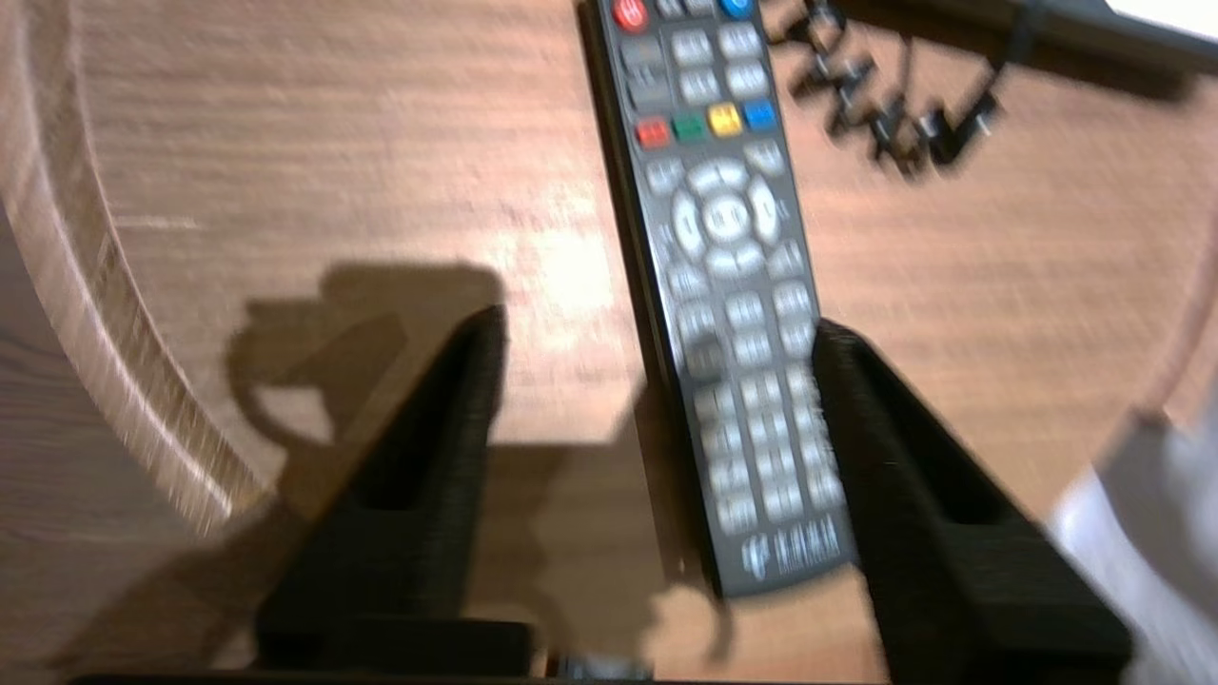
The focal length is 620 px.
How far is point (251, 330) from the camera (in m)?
0.17
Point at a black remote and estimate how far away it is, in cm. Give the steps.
Location: (733, 277)
Edges: (645, 302), (810, 269)
Size in the image = sqrt((810 - 645)^2 + (302 - 269)^2) = 168 px
Real size ≈ 5.0 cm
Depth = focal length * real size / size in the image = 620 * 5.0 / 168 = 18.5 cm
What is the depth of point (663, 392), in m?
0.20
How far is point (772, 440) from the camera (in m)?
0.18
